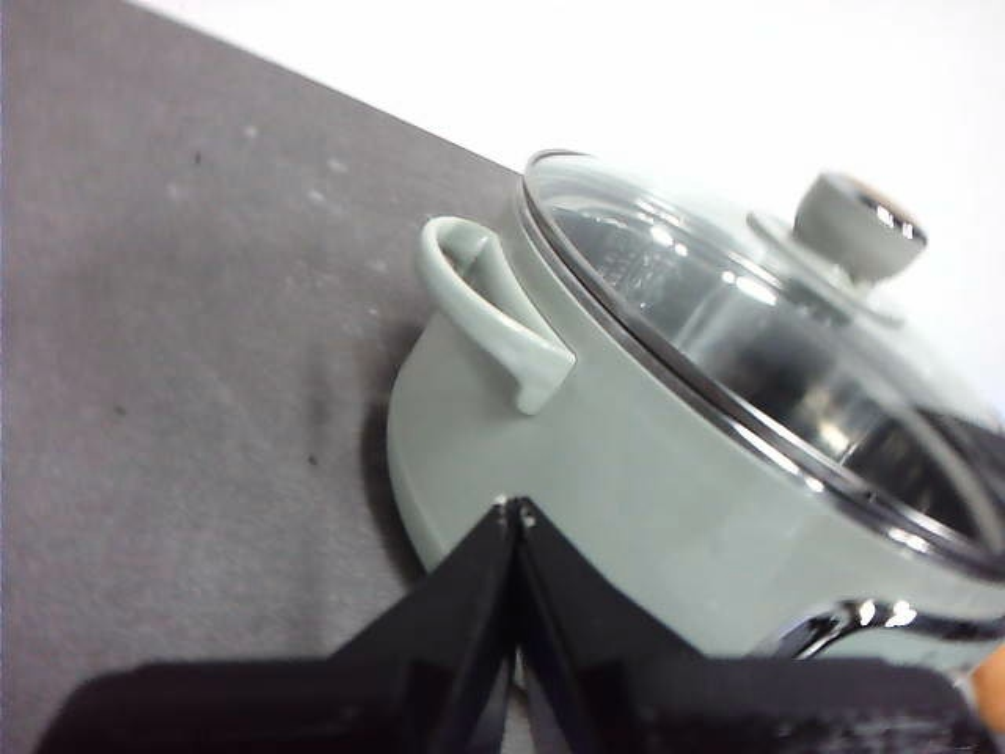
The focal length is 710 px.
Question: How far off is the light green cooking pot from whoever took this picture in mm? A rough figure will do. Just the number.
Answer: 184

